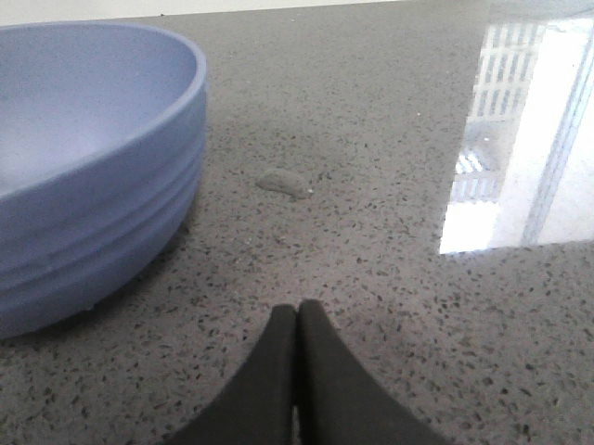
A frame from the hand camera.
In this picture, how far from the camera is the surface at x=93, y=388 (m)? About 0.142 m
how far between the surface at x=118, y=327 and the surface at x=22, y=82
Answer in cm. About 13.8 cm
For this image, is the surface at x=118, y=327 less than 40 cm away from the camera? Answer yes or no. Yes
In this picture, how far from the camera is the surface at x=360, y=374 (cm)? About 8.0 cm
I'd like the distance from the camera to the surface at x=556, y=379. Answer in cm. About 13.9 cm
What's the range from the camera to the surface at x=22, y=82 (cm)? About 22.1 cm
